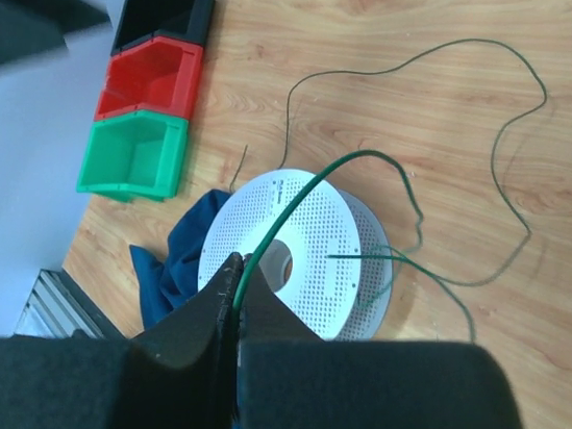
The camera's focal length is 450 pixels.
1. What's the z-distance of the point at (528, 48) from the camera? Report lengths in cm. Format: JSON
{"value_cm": 41.0}
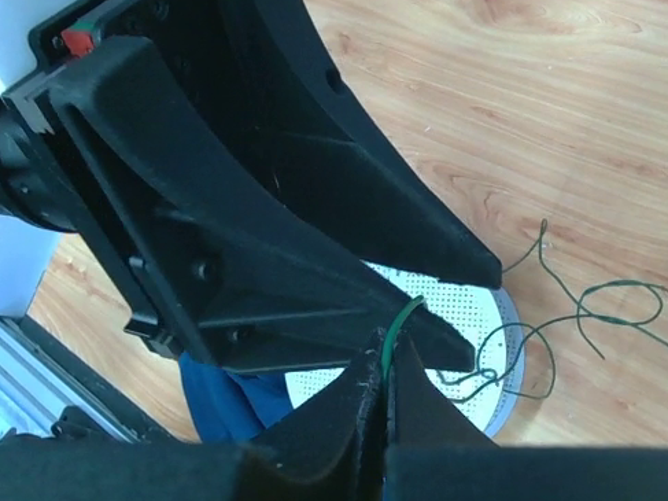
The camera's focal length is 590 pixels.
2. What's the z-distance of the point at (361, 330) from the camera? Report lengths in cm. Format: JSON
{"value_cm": 16.6}
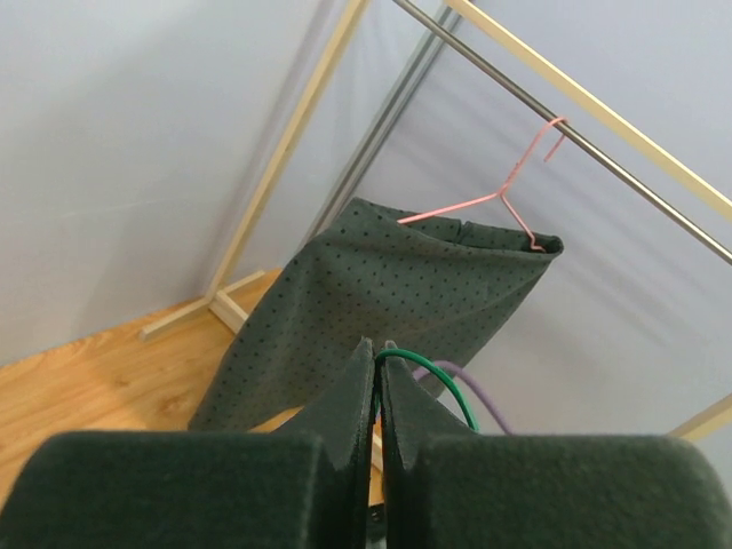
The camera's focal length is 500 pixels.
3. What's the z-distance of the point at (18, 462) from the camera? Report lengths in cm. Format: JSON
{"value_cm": 54.5}
